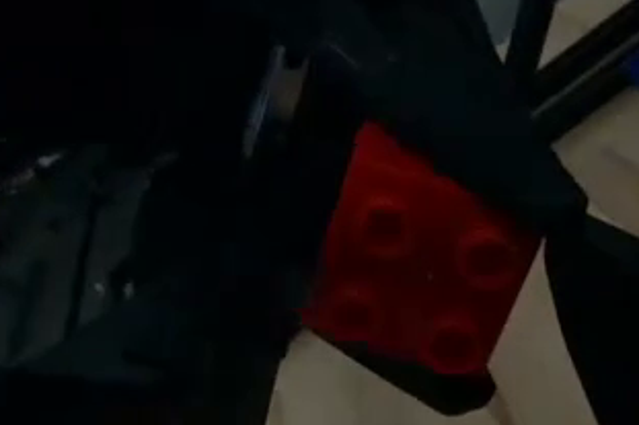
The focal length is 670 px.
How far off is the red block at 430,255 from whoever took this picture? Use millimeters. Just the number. 104
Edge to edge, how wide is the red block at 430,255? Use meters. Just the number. 0.031
